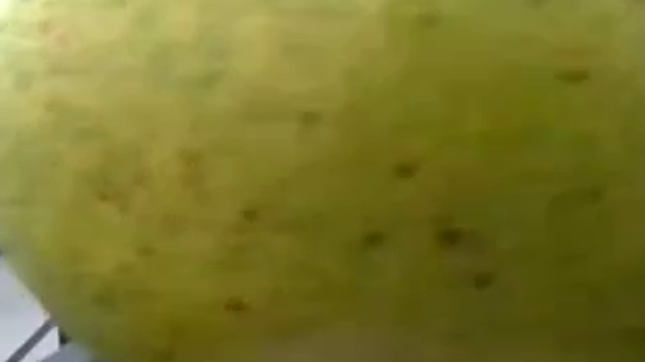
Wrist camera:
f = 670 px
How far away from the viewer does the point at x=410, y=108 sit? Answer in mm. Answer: 45 millimeters
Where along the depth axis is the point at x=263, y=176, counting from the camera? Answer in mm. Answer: 47 millimeters
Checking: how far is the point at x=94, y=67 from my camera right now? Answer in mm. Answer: 48 millimeters
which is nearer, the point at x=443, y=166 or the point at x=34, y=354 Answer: The point at x=443, y=166
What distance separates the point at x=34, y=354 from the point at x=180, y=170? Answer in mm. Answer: 3156 millimeters
